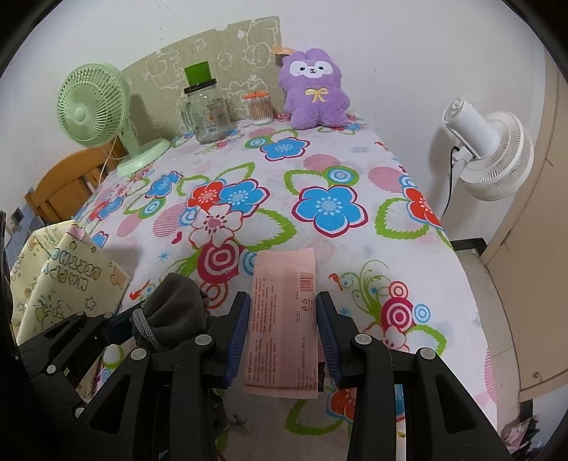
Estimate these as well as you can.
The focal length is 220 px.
Seen from the camera, point (x=192, y=351) lies at a depth of 7 cm.
The extra depth of point (x=255, y=188) over the pouch at pixel (x=174, y=301) is 16 cm.
Relative to the camera, the flat pink packet at pixel (x=284, y=284) sits at a depth of 13 cm.
Point (x=375, y=361) sits 6 cm from the camera.
Point (x=421, y=178) appears at a camera distance of 63 cm.
